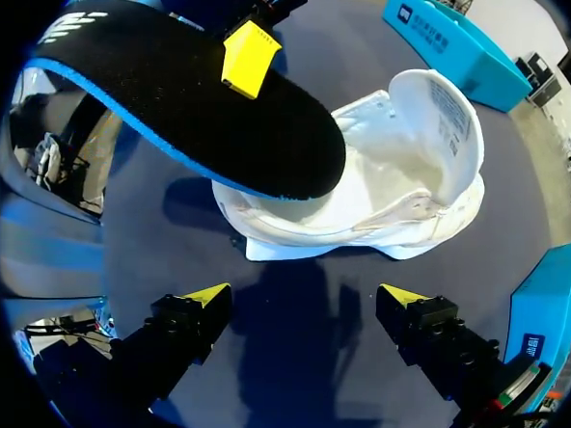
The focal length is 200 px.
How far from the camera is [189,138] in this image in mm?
65

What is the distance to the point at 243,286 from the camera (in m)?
0.20

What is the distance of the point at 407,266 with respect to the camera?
0.19 m

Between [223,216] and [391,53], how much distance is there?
0.44m

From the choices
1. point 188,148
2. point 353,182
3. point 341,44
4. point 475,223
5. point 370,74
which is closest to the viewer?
point 188,148

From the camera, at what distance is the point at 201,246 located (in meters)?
0.21

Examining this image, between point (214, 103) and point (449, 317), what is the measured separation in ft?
0.45

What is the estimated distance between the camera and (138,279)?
20.1 centimetres

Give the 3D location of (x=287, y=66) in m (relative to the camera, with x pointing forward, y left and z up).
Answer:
(0.267, 0.002, 0.238)

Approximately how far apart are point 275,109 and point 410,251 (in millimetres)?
181

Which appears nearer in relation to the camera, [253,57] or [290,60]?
[253,57]

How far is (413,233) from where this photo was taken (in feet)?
0.47

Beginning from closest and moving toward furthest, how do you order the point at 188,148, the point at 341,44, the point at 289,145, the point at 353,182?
the point at 188,148
the point at 289,145
the point at 353,182
the point at 341,44

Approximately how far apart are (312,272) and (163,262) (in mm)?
172

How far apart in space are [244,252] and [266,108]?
14.9cm

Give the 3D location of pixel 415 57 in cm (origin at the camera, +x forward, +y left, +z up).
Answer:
(28.0, -27.7, 35.5)

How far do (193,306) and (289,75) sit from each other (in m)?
0.32

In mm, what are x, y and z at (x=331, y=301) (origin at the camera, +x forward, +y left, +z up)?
(189, -45, -89)

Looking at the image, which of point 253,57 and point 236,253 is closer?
point 253,57

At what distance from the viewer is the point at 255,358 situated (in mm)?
177

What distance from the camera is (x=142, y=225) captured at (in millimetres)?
217

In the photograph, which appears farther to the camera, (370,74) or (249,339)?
(370,74)

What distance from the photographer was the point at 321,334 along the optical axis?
18.1 centimetres
